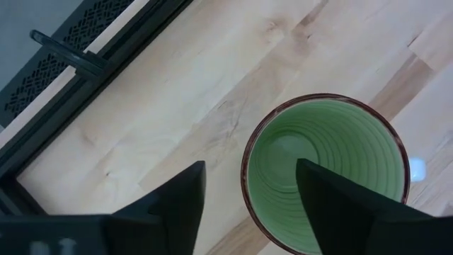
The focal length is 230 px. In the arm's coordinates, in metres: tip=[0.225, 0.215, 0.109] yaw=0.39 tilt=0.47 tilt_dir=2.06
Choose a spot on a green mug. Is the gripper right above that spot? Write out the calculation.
Green mug: pixel (347, 145)
Going straight down, the gripper lands at: (248, 168)
Error right in the image ≈ 0.068 m
Error up in the image ≈ 0.014 m
Image right, in the arm's axes = (cos(yaw), sin(yaw)) = (cos(0.39), sin(0.39)) = (0.925, 0.380)
Image up, in the arm's axes = (-sin(yaw), cos(yaw)) = (-0.380, 0.925)
Move = error right × image right + error up × image up = 0.068 × (0.925, 0.380) + 0.014 × (-0.380, 0.925) = (0.058, 0.039) m
Goal = tip + move = (0.225, 0.215) + (0.058, 0.039) = (0.283, 0.254) m
Distance to move = √(0.058² + 0.039²) = 0.070 m
Lined up (within 0.02 m)? 0.070 ≥ 0.02, so no
